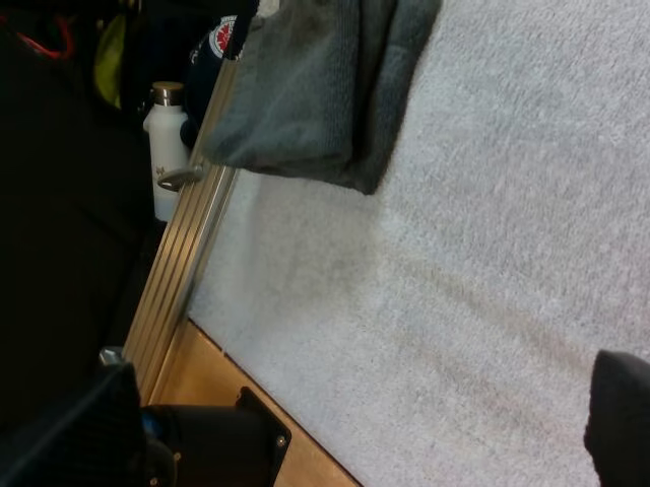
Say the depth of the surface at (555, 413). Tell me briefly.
Seen from the camera, the surface at (555, 413) lies at a depth of 33.6 cm.
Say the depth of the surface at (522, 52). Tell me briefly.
Seen from the camera, the surface at (522, 52) lies at a depth of 38.8 cm.
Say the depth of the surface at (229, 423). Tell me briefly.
Seen from the camera, the surface at (229, 423) lies at a depth of 50.6 cm.
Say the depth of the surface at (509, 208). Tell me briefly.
Seen from the camera, the surface at (509, 208) lies at a depth of 37.8 cm.
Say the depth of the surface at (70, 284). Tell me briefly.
Seen from the camera, the surface at (70, 284) lies at a depth of 94.3 cm.
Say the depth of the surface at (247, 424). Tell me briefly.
Seen from the camera, the surface at (247, 424) lies at a depth of 51.9 cm.
